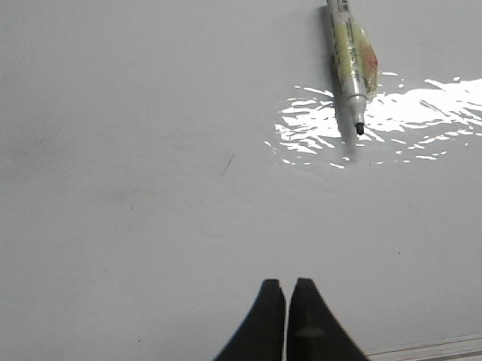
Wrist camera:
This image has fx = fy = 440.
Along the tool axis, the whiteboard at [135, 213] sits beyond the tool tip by 154 mm.
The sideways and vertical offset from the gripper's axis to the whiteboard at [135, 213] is 91 mm left and 40 mm down.
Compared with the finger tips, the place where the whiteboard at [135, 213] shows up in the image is higher.
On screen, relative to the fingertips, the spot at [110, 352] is lower.
